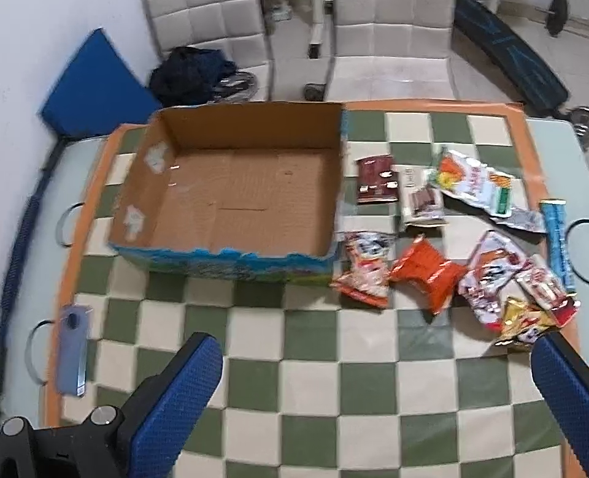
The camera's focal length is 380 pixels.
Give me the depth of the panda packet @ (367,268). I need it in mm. It's roughly 488mm from the lens.
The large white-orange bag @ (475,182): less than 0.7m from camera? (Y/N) Y
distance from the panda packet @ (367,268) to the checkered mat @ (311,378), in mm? Just about 160mm.
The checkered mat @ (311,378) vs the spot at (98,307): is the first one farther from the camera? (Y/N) N
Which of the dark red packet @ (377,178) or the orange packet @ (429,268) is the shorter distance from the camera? The orange packet is the nearer one.
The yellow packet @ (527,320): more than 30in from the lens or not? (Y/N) N
